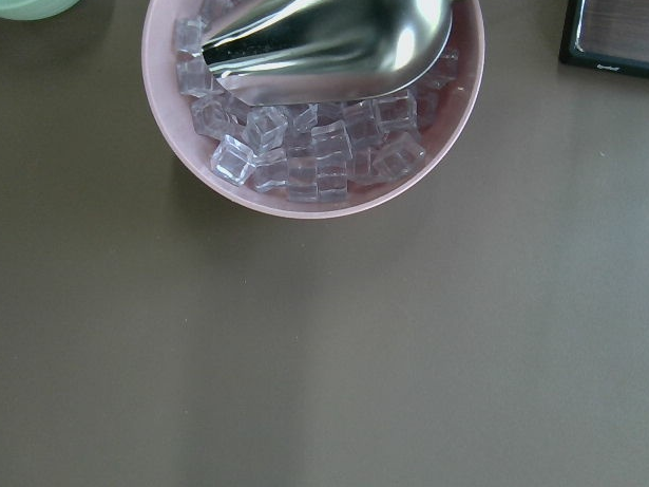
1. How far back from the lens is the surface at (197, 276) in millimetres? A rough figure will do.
~377 mm
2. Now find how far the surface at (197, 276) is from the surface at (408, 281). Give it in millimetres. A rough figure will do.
~162 mm
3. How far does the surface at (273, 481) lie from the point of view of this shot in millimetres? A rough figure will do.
~369 mm
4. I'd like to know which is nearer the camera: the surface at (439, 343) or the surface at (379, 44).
the surface at (379, 44)
